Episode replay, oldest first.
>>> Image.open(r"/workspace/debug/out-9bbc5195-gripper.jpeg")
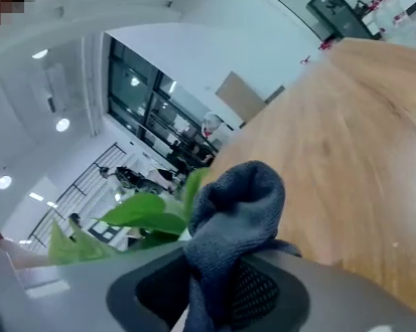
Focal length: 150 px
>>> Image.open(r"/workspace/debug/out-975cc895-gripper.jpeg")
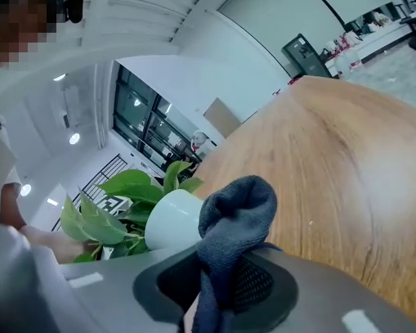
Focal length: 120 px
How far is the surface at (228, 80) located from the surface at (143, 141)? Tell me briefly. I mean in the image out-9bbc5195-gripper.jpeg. Approximately 4.70 m.
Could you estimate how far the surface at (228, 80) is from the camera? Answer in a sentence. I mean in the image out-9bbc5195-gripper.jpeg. The depth is 2.77 m.
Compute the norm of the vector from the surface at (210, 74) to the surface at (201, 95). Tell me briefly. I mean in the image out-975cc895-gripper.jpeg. Looks like 0.58 m.
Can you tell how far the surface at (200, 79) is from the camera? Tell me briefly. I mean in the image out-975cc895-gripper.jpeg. Looks like 2.69 m.
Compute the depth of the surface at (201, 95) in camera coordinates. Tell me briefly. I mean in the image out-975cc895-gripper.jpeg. 2.94 m, roughly.
